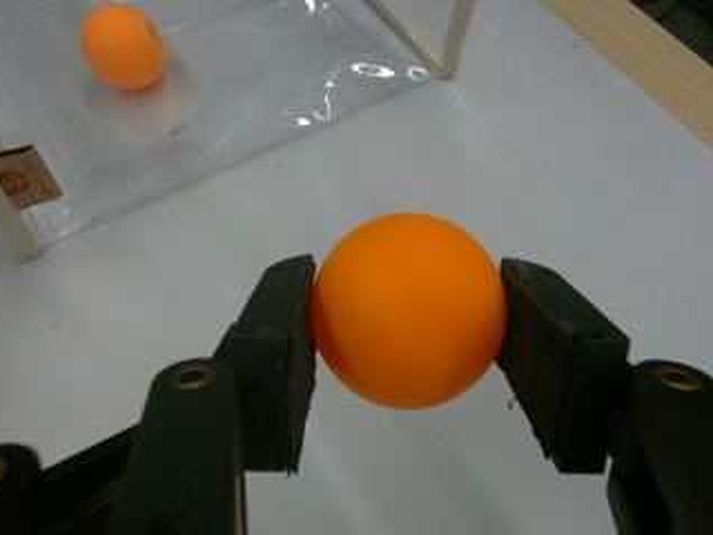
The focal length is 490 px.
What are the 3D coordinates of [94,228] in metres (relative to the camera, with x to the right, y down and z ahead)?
(-0.122, -0.018, 0.228)

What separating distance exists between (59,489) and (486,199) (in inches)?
9.01

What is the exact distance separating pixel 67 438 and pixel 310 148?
17.2cm

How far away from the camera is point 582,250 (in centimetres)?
24.5

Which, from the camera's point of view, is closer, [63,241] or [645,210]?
[63,241]

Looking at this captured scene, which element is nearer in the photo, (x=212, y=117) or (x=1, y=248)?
(x=1, y=248)

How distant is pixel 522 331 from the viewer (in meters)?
0.09

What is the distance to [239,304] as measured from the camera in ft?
0.71

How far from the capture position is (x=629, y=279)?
9.43 inches

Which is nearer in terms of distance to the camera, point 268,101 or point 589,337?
point 589,337

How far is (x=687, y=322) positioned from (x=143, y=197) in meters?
0.27

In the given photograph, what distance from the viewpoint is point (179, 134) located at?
25.7cm

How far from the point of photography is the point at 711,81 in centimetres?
34.5

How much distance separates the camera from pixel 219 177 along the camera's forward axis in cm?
24.7

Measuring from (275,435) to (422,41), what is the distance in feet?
0.93

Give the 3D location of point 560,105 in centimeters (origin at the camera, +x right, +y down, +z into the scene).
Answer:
(12.4, -9.9, 29.2)

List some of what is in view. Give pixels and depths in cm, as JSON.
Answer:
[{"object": "orange ball", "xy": [408, 308], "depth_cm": 8.4}]

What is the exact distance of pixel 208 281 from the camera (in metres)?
0.22
